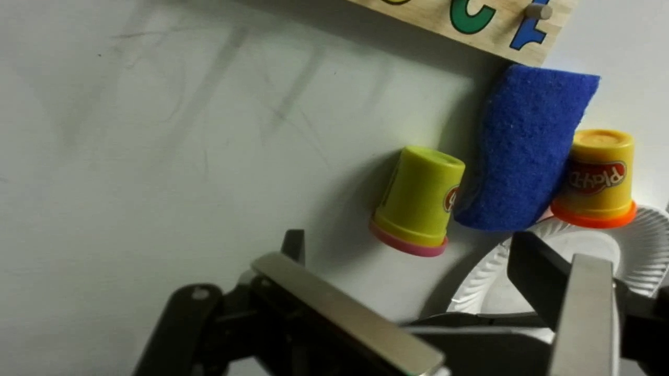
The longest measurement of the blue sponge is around 11.2 cm.
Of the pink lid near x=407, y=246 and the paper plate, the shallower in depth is the pink lid.
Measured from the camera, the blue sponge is 23.5 cm away.
